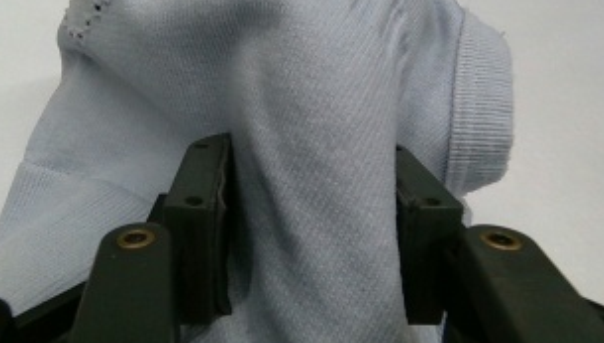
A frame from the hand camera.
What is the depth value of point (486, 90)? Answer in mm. Approximately 109 mm.
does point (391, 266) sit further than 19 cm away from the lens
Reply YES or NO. NO
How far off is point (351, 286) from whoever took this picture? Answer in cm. Its depth is about 7.5 cm.
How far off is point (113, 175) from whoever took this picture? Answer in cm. Roughly 12.9 cm from the viewpoint.
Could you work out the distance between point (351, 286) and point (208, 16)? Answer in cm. approx 6.2 cm
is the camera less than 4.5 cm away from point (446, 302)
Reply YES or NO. NO
